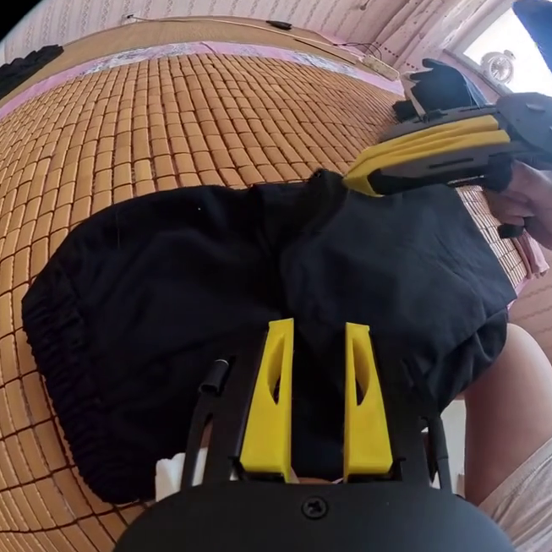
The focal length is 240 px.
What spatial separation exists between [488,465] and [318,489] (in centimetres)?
42.9

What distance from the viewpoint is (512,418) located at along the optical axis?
209mm

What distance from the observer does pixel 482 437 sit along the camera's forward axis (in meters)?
0.24

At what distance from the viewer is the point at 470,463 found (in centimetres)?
23.3

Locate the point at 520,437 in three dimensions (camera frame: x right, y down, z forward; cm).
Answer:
(37.1, 23.5, 17.5)

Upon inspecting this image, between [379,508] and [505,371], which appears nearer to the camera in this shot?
[379,508]

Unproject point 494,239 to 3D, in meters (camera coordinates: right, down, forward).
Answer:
(0.632, -0.143, 0.513)

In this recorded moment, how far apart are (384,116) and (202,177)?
66.2 centimetres

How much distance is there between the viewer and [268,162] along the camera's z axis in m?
0.37

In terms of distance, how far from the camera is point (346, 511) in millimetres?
34

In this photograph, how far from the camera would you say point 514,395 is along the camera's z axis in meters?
0.23

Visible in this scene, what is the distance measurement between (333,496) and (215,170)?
0.37m

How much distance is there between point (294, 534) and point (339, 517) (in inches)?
0.43

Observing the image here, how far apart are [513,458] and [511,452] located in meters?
0.01

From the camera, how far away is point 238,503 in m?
0.04

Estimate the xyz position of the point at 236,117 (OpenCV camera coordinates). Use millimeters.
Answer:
(-87, -305, 413)

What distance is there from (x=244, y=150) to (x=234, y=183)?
88mm

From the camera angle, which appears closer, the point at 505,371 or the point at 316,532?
the point at 316,532

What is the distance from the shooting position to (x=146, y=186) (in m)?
0.29

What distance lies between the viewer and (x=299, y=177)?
1.209 ft
